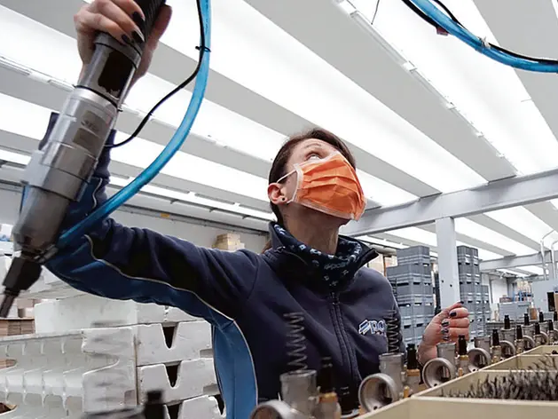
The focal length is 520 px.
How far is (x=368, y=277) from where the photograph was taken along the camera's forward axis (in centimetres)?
131

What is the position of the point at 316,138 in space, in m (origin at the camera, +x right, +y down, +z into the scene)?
(0.10, -0.18, 1.34)

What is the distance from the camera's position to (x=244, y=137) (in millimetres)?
4376

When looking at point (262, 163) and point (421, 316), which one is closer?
point (262, 163)

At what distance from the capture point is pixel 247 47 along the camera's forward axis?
3.06 meters

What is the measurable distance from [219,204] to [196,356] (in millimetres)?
3782

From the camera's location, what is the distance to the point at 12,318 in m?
3.96

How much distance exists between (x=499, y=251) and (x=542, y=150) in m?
6.13

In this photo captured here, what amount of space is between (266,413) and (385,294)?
0.83m

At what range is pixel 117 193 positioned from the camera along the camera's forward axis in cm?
58

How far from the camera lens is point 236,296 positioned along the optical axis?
1.02 m

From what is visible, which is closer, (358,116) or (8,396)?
(8,396)

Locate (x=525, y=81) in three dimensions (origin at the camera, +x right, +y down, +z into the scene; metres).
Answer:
(1.65, -0.86, 3.45)

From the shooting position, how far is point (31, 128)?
156 inches

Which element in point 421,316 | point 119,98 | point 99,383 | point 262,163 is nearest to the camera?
point 119,98

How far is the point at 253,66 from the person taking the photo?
3219mm

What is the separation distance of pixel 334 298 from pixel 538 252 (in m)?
11.2

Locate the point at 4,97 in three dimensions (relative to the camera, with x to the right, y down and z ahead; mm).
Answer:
(-1880, -770, 3594)

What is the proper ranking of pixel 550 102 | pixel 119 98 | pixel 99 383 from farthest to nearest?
pixel 550 102
pixel 99 383
pixel 119 98

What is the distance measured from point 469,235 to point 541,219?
1.33m

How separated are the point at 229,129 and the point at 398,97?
137 cm

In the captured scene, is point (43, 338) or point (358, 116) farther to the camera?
point (358, 116)

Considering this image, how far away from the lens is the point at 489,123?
14.2 ft
